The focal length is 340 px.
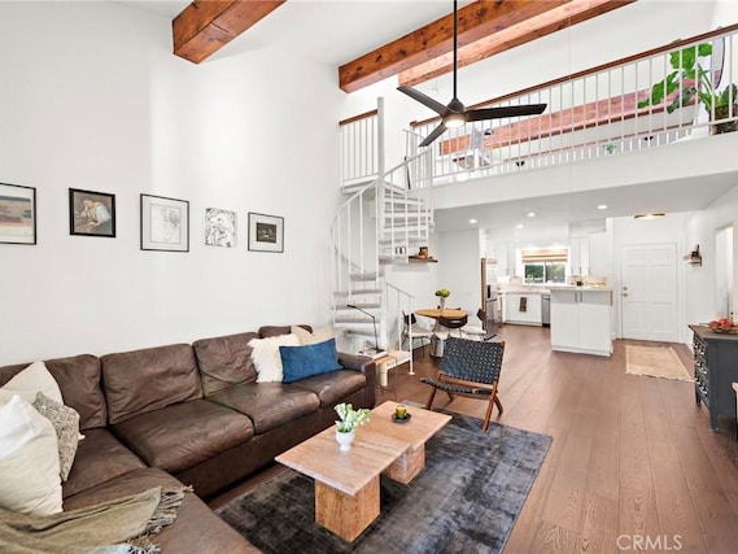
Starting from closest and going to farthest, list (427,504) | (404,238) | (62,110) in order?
1. (427,504)
2. (62,110)
3. (404,238)

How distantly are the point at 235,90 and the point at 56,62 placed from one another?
146cm

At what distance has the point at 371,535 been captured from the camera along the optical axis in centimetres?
185

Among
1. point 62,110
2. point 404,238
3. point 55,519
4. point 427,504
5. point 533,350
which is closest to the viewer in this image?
point 55,519

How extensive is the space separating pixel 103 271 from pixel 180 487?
1852mm

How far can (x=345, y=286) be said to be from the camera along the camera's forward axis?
15.7ft

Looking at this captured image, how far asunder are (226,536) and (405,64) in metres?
4.85

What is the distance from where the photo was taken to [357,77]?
4725 millimetres

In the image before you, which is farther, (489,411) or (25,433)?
(489,411)

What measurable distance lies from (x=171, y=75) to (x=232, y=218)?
1.34 m

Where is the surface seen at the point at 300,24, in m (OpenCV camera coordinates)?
(-0.76, -2.77, 3.76)

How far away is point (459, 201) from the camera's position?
4602 mm

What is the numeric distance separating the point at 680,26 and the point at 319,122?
510cm

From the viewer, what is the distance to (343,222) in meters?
4.91

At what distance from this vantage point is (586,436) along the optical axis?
9.64 feet

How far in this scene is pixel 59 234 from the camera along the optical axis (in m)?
2.44

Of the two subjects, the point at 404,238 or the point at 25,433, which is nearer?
the point at 25,433

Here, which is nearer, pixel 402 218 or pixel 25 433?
pixel 25 433

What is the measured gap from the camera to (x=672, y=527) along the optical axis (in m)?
1.90

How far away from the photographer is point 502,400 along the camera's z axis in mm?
3816

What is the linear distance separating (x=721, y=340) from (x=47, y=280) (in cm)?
545

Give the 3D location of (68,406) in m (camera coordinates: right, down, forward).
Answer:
(-1.87, 0.80, 2.11)

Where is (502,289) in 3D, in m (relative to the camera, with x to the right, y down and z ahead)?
(3.72, 0.36, 9.62)
